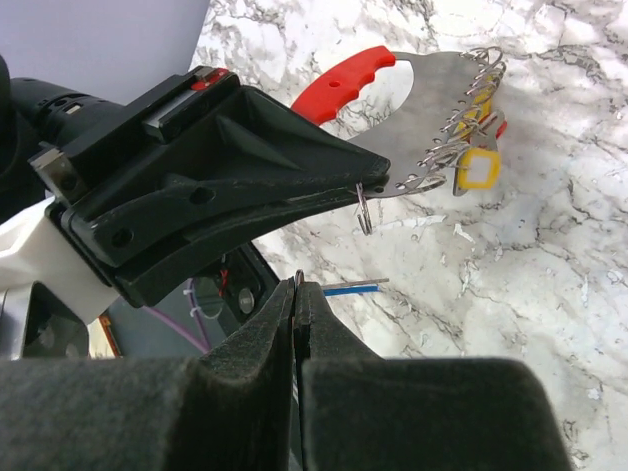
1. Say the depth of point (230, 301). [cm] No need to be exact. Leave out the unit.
51
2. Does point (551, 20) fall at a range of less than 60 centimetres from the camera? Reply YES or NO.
YES.
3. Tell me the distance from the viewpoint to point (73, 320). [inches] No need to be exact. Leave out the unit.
7
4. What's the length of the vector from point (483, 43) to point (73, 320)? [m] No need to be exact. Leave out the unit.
0.31
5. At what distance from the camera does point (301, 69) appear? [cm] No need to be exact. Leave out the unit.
42
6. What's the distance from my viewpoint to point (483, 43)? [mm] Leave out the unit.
281
